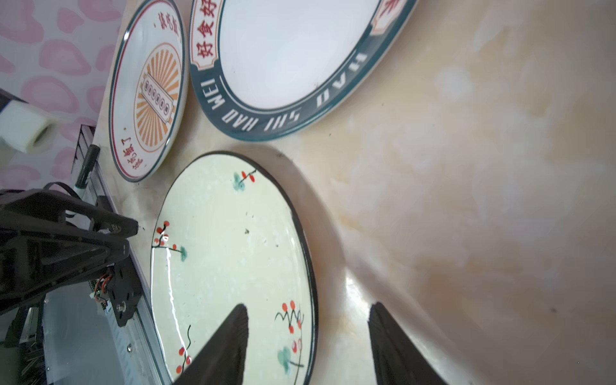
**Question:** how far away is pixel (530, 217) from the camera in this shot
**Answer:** 0.09 meters

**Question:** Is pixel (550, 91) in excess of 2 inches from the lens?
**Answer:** yes

